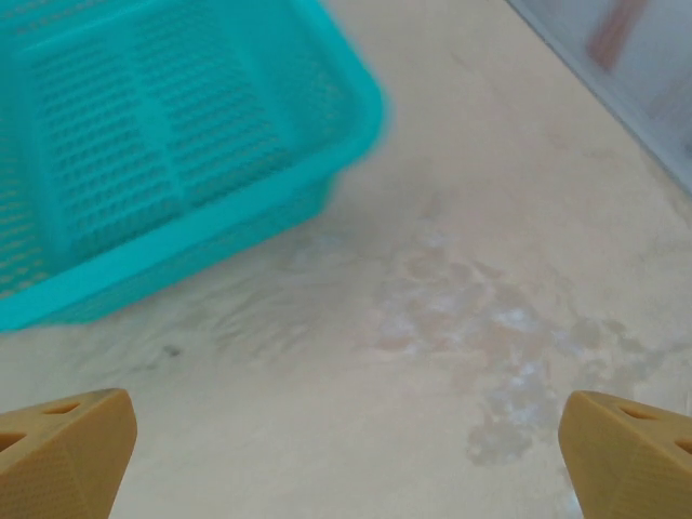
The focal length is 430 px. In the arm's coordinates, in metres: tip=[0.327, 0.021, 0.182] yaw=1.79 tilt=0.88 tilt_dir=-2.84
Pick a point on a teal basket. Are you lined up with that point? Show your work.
Teal basket: at (176, 132)
Going straight down, the gripper lands at: (374, 429)
Error right in the picture ≈ -0.154 m
Error up in the picture ≈ 0.220 m
Picture right, in the arm's axes = (cos(yaw), sin(yaw)) = (cos(1.79), sin(1.79)) = (-0.217, 0.976)
Picture up, in the arm's axes = (-sin(yaw), cos(yaw)) = (-0.976, -0.217)
Move = error right × picture right + error up × picture up = -0.154 × (-0.217, 0.976) + 0.220 × (-0.976, -0.217) = (-0.181, -0.198) m
New position = tip + move = (0.327, 0.021) + (-0.181, -0.198) = (0.146, -0.177) m
Distance to move = √((-0.181)² + (-0.198)²) = 0.268 m
Lined up (within 0.02 m)? 0.268 ≥ 0.02, so no
